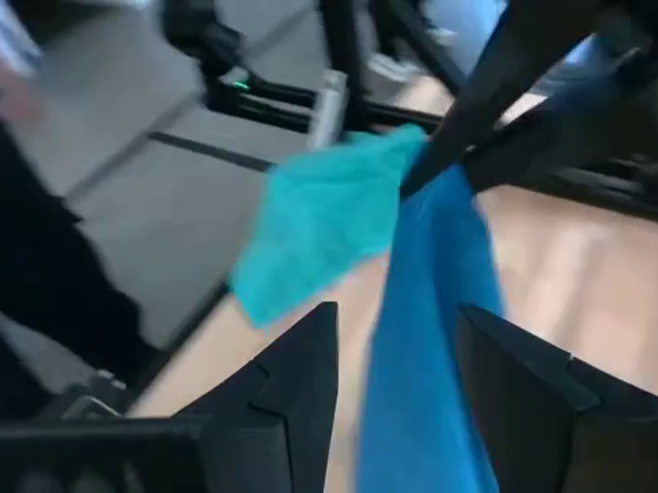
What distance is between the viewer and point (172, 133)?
7.244 feet

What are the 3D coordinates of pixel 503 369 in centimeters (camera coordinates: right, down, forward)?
(3.2, 2.2, 7.9)

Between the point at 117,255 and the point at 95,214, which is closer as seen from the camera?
the point at 117,255

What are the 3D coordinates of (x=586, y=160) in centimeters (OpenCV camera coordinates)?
(7.4, -2.5, 12.2)

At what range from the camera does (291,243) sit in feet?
1.58

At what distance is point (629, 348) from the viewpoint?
352mm

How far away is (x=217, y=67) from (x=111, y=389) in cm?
46.3

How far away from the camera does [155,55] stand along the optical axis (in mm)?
2842

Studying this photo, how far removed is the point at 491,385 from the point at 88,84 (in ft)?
10.36

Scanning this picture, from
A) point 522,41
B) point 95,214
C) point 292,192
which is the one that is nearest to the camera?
point 522,41

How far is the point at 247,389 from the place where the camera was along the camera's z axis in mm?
64

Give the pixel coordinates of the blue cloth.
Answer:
[429,341]

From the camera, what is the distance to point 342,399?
0.37m

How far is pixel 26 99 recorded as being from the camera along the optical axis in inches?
100.57

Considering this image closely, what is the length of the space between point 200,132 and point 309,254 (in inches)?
74.32

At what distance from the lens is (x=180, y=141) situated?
2.15 metres

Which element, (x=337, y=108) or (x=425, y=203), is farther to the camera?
(x=337, y=108)

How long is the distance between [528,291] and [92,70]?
3123 mm
